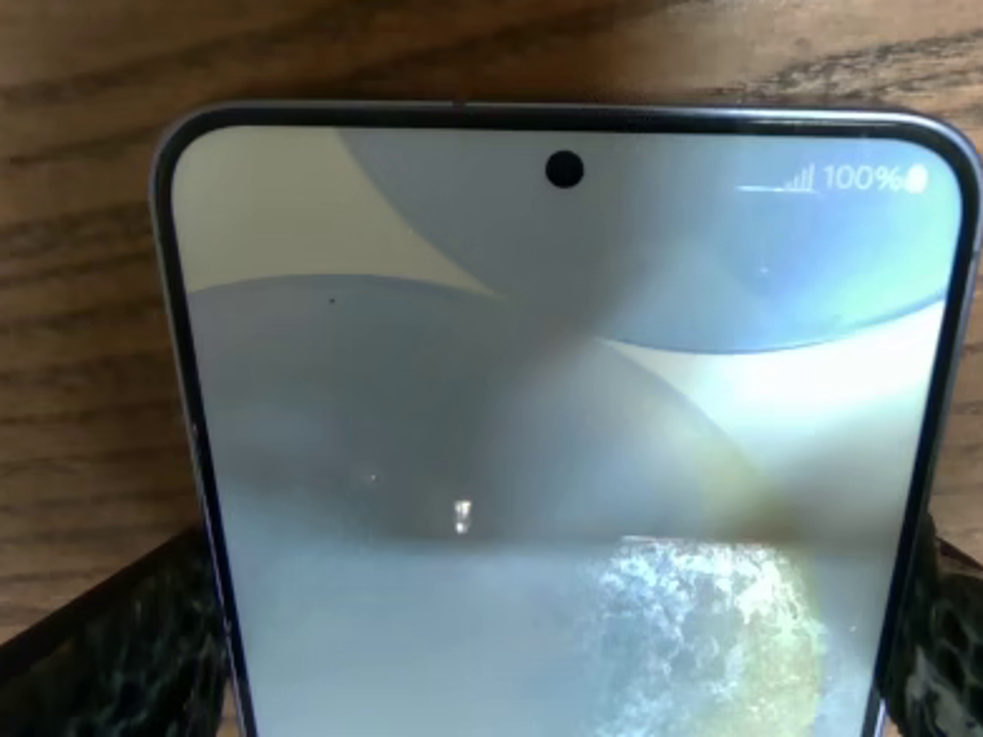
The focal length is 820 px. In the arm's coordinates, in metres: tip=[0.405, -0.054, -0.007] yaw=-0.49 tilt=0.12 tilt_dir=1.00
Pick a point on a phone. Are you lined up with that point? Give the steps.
Phone: at (569, 325)
Where the gripper would land: (567, 574)
Offset right in the picture ≈ 0.000 m
Offset up in the picture ≈ 0.033 m
Picture right, in the arm's axes = (cos(yaw), sin(yaw)) = (cos(-0.49), sin(-0.49)) = (0.882, -0.471)
Picture up, in the arm's axes = (-sin(yaw), cos(yaw)) = (0.471, 0.882)
Move = offset right × picture right + offset up × picture up = 0.000 × (0.882, -0.471) + 0.033 × (0.471, 0.882) = (0.016, 0.029) m
Target = tip + move = (0.405, -0.054) + (0.016, 0.029) = (0.421, -0.025) m
Distance to move = √(0.016² + 0.029²) = 0.033 m
Lined up (within 0.02 m)? 0.033 ≥ 0.02, so no
